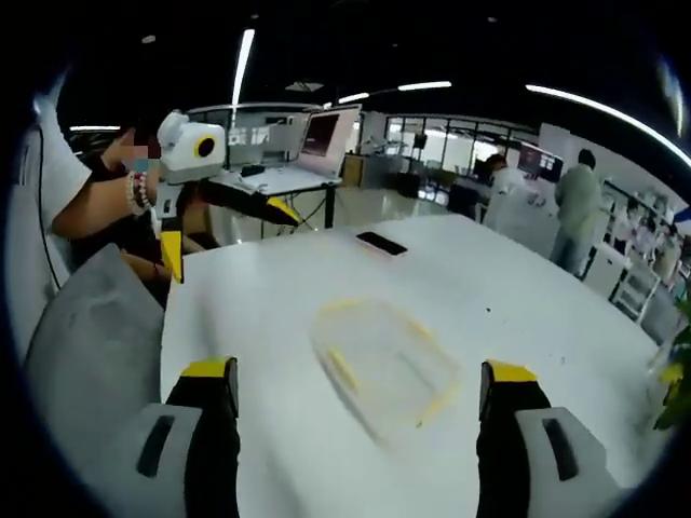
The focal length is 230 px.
Prompt: Point (172, 290) — depth? Use cm. Just the number.
Response: 37

Prompt: How much distance separates the camera from point (375, 308)? Use cm. Just the number.
Response: 40

Prompt: How far apart, point to point, are point (425, 124) and point (295, 95)? Use cm. Just the number.
Response: 332

Prompt: Which has the lower depth value, point (507, 179) or point (285, 103)?
Response: point (507, 179)

